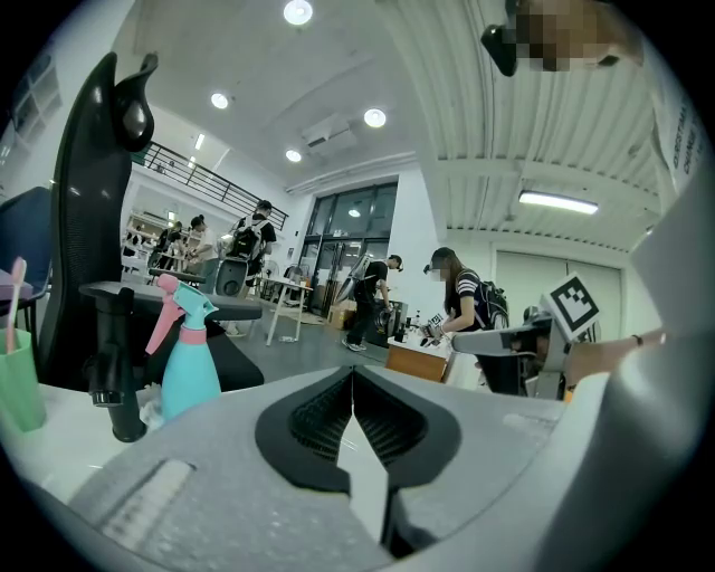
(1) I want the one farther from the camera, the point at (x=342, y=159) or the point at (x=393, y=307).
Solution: The point at (x=342, y=159)
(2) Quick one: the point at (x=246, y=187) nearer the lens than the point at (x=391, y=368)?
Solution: Nope
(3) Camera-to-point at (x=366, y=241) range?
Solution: 470 centimetres
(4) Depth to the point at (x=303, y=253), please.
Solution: 587 centimetres
